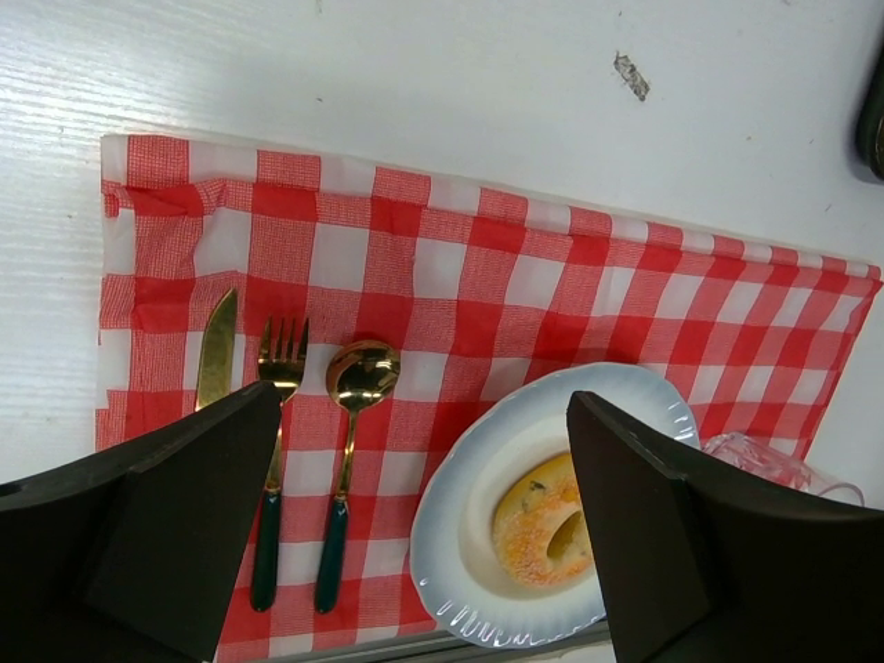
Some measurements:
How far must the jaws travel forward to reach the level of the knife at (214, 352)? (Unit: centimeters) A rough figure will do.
Approx. 8 cm.
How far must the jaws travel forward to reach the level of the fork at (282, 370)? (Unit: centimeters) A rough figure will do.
Approx. 8 cm.
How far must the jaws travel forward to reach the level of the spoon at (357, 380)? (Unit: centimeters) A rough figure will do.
Approx. 8 cm.
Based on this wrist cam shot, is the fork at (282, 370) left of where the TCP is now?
yes
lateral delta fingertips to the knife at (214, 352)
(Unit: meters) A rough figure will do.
Just about 0.11 m to the left.
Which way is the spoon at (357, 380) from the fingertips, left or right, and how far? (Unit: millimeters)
That's 38 mm to the left.
